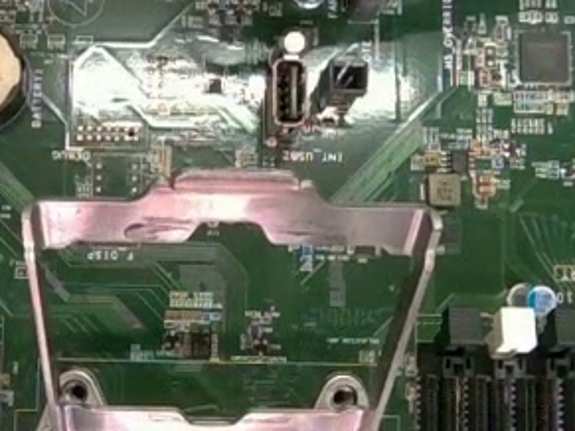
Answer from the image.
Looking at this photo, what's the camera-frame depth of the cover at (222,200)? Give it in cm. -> about 11.0 centimeters
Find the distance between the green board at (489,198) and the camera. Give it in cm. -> about 17.7 centimeters
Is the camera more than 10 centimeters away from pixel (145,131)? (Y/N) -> Y
